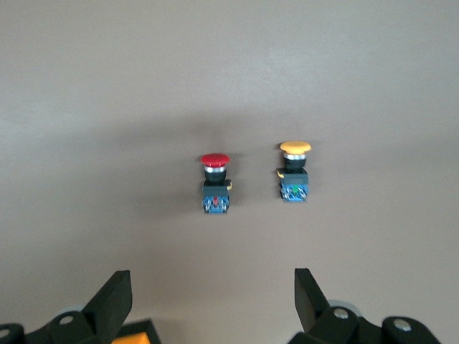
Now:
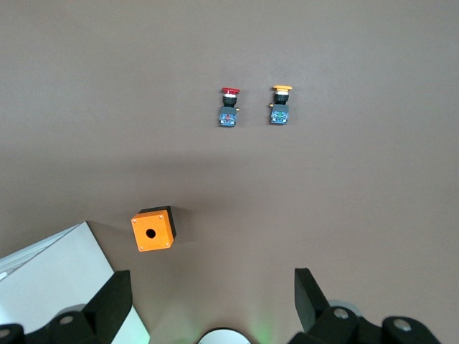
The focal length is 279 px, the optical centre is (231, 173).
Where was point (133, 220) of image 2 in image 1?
out of view
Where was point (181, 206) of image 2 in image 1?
[166, 317]
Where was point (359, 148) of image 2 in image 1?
[417, 216]
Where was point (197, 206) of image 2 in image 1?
[189, 315]
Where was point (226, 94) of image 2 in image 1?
[209, 167]
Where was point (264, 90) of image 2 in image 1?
[267, 149]
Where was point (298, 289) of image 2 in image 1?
on the gripper
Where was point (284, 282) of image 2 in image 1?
out of view
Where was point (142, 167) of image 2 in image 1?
[102, 273]
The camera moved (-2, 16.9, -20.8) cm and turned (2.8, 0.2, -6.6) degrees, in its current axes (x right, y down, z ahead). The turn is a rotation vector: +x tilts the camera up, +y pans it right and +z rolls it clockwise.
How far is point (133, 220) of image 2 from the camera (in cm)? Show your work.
Match in image 1: out of view, so can't triangulate
Depth ~ 59.7 cm
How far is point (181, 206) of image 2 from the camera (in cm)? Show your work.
Match in image 1: (166, 317)
Lens distortion: small
Without the rotation = (166, 317) rotated by (-2.8, -0.2, 6.6) degrees = (146, 326)
Shift in y = 326 - 206 = 120 px
Pixels from centre = 326 - 173 = 153 px
Depth = (focal length * move down - pixels from centre * move ahead) / shift = (279 * 16.9 - 153 * (-20.8)) / 120 = (4715.1 - (-3182.4)) / 120 = 7897.5 / 120 = 65.8 cm
